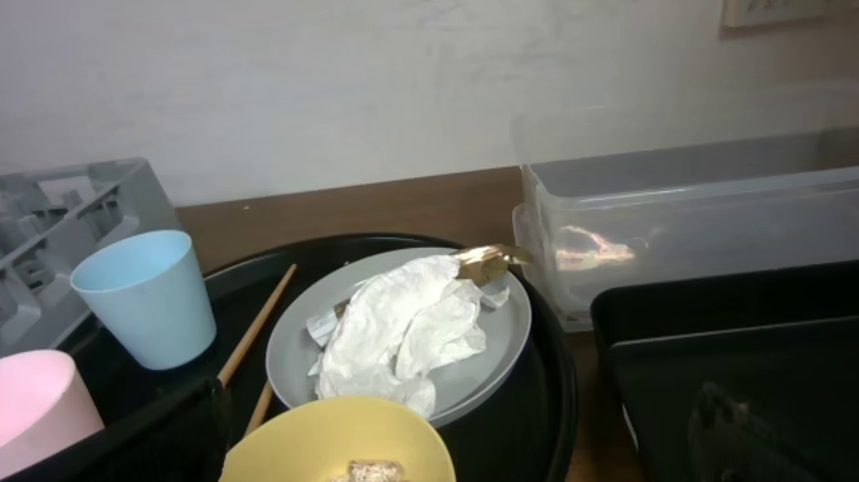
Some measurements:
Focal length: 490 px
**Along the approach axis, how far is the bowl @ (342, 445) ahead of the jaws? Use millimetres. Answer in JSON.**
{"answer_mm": 114}

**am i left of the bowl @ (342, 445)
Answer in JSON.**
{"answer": false}

